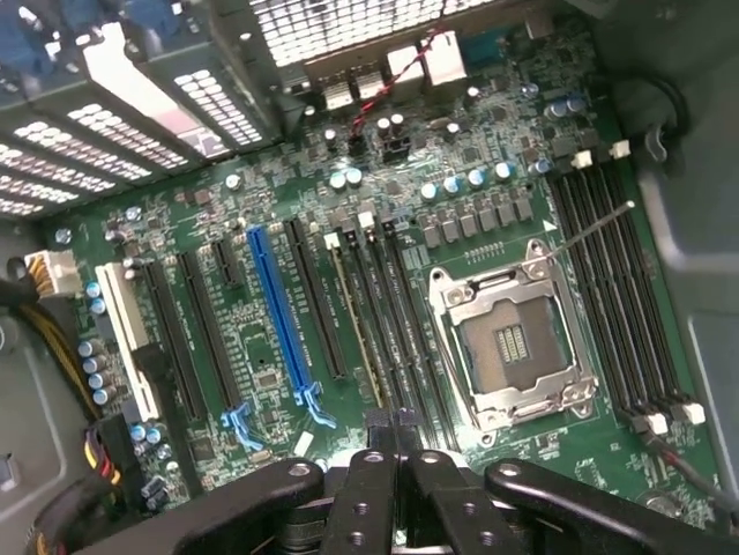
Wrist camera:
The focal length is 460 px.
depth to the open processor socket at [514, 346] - 9.8 in
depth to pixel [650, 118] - 9.0 in
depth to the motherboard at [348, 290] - 9.9 in
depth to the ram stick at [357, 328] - 9.9 in
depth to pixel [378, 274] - 9.8 in
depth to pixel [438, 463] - 4.3 in
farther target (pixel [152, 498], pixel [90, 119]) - Pixel [152, 498]
